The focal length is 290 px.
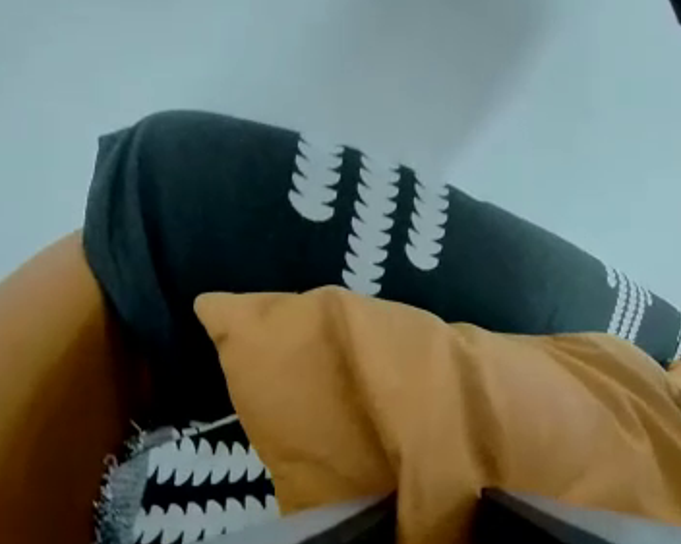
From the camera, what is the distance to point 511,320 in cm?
37.4

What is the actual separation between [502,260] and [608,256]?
0.382 m

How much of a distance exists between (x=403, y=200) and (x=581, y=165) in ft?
1.161

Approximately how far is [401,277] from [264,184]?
17.1 cm

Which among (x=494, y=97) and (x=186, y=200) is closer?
(x=186, y=200)

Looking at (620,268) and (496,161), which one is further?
(620,268)

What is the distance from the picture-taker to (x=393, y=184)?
33.0cm

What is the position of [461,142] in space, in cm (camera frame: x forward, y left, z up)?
(37.0, -14.9, 18.1)

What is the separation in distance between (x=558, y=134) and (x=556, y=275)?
0.232 metres

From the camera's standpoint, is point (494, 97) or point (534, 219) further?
point (534, 219)

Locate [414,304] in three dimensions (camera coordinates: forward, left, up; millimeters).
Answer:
(340, -87, -37)

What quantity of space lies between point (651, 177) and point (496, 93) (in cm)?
45.2

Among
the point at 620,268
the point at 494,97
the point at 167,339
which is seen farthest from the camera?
the point at 620,268

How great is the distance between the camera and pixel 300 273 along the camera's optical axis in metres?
0.309

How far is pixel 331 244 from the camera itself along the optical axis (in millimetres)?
313

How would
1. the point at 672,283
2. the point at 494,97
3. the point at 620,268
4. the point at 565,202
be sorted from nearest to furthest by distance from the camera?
the point at 494,97 < the point at 565,202 < the point at 620,268 < the point at 672,283

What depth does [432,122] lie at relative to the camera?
358 millimetres

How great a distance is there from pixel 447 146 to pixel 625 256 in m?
0.543

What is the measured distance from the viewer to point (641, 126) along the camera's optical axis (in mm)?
374

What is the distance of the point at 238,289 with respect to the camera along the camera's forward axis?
0.969 ft

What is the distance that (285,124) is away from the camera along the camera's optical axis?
1.120 ft

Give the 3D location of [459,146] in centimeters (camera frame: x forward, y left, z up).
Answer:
(37.2, -14.7, 17.6)

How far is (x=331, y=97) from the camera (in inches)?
13.24
